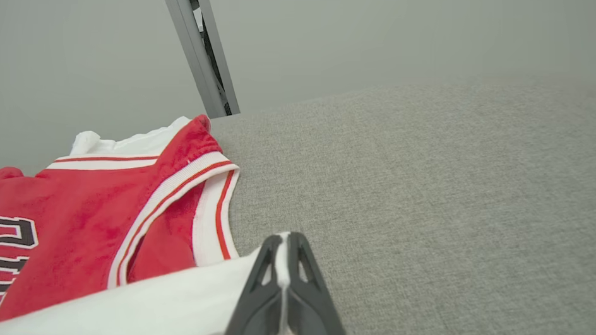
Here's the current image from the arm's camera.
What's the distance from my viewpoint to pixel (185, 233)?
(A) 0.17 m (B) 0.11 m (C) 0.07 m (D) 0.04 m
A
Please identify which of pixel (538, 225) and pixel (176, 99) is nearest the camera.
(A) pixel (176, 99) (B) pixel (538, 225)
B
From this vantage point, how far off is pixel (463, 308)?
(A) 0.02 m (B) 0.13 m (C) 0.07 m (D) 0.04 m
B
